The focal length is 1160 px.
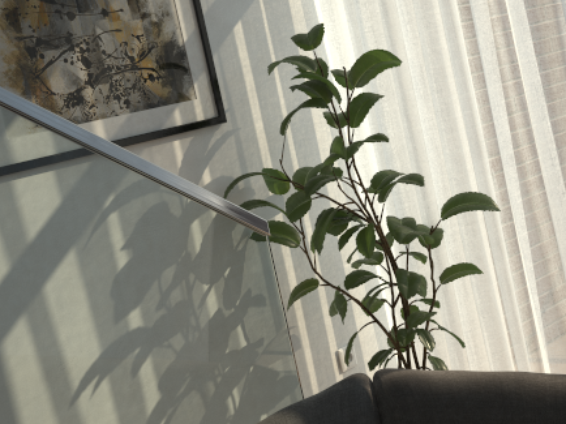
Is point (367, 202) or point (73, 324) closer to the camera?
point (73, 324)

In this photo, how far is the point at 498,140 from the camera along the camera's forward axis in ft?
11.6

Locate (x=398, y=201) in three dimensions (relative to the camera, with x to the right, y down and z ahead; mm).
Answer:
(386, -35, 3846)

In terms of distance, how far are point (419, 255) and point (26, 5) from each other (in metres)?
1.45

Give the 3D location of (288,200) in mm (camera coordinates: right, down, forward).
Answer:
(19, -36, 3521)

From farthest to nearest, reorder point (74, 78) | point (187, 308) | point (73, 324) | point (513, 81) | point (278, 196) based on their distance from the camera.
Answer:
point (278, 196), point (513, 81), point (74, 78), point (187, 308), point (73, 324)

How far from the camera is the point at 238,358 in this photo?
217 centimetres

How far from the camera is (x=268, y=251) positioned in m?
2.24

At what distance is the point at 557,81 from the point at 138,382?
190 centimetres

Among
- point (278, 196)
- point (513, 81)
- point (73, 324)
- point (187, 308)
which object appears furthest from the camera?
point (278, 196)

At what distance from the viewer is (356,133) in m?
3.95

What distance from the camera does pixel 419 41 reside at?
3694 millimetres

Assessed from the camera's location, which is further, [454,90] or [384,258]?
[384,258]

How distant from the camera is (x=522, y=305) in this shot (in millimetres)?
3745

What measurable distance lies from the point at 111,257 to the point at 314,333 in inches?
78.8

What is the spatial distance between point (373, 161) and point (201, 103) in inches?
27.1

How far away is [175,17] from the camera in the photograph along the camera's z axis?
358 centimetres

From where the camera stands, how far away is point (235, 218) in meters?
2.18

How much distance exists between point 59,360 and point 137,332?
0.16 m

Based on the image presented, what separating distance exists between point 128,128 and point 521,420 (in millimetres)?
1936

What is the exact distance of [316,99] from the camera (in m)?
3.49

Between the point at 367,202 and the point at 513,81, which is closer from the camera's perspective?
the point at 513,81

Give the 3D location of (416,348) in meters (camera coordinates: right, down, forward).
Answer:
(0.46, 0.47, 3.97)
